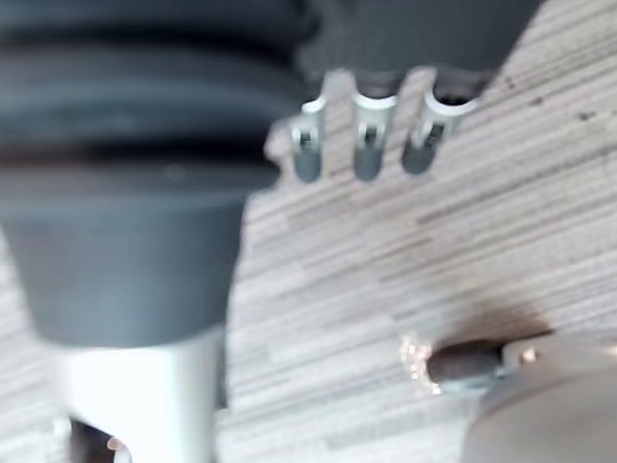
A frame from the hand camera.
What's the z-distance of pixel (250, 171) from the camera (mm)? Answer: 63 millimeters
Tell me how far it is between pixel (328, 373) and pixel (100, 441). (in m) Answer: 0.470 meters
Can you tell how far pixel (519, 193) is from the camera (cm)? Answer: 52.1 centimeters
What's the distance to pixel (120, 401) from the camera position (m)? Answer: 0.108 meters
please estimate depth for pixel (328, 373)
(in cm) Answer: 56.4 centimeters
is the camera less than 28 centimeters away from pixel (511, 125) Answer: no
